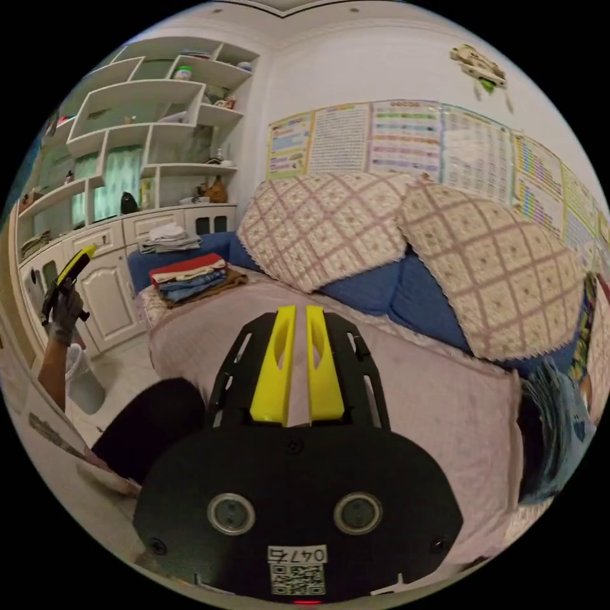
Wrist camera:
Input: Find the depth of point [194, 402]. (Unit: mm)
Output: 355 millimeters
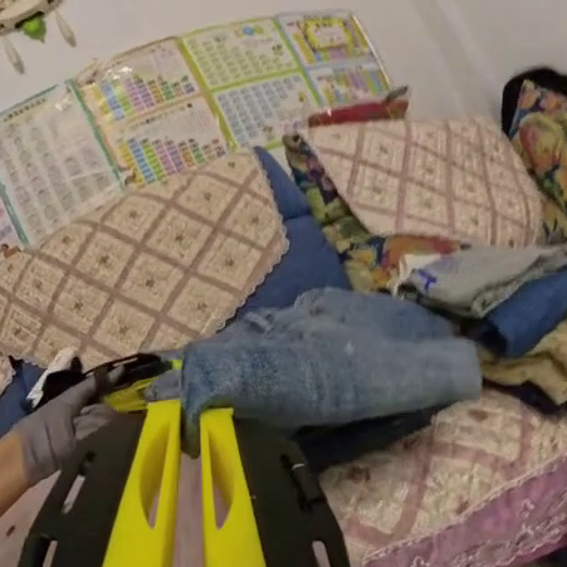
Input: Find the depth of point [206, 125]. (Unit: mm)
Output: 1818 millimeters
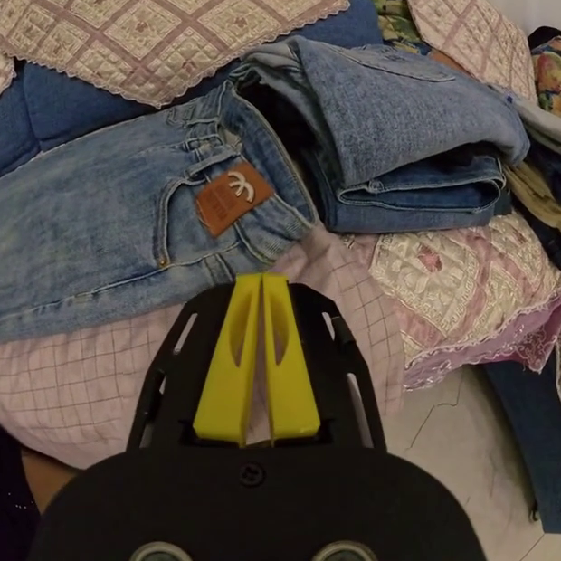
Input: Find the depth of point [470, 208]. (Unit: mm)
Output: 335 millimeters
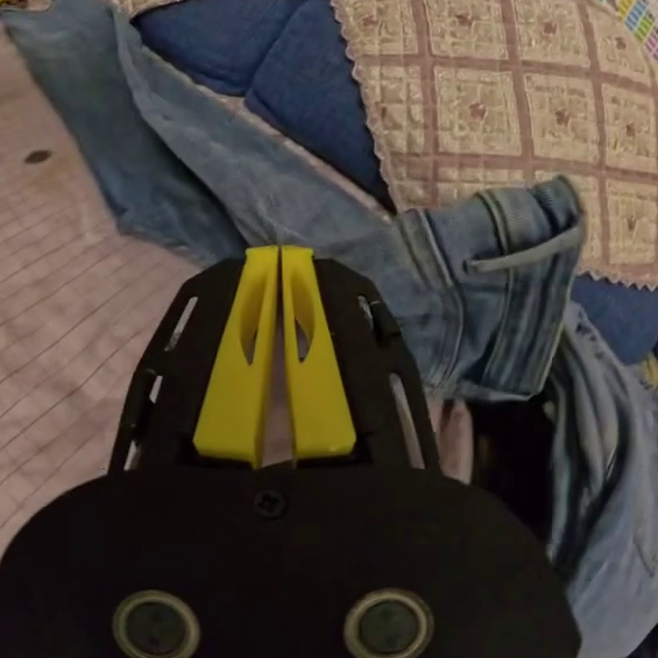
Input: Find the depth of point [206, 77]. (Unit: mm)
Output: 611 millimeters
